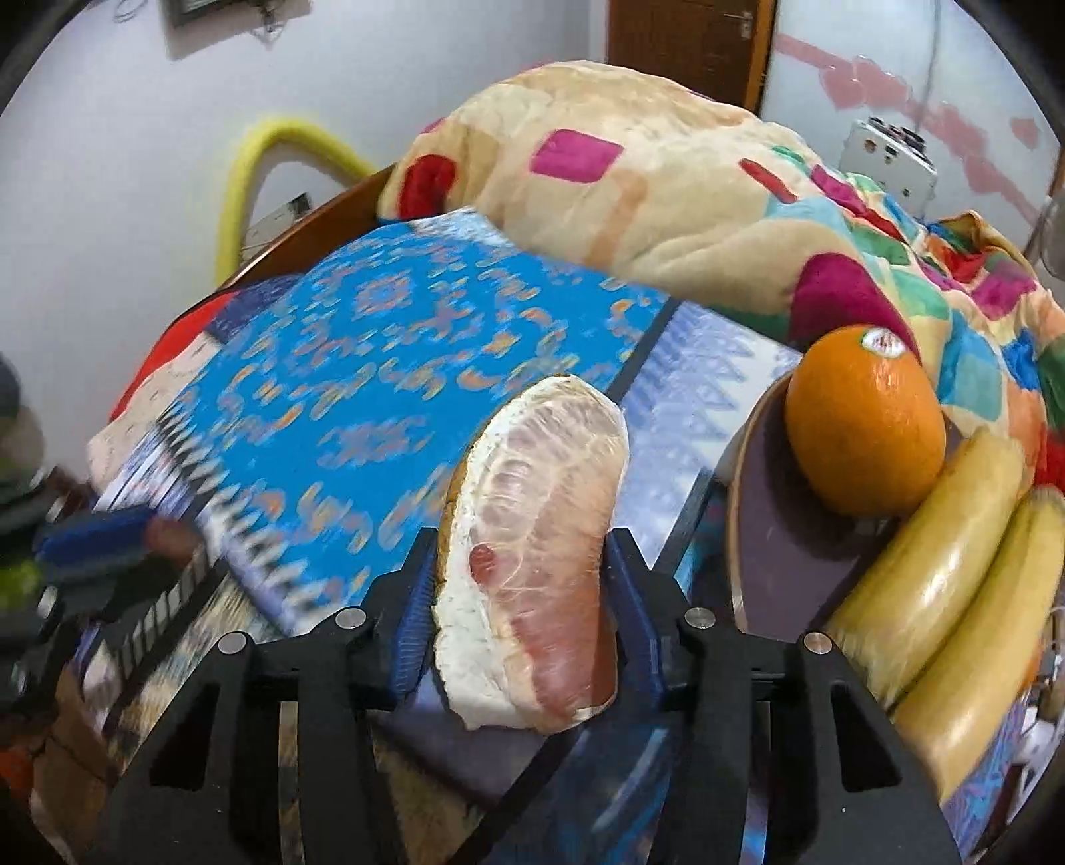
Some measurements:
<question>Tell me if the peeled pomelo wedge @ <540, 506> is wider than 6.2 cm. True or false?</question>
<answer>False.</answer>
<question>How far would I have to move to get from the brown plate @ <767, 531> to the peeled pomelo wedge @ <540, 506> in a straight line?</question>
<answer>~7.3 cm.</answer>
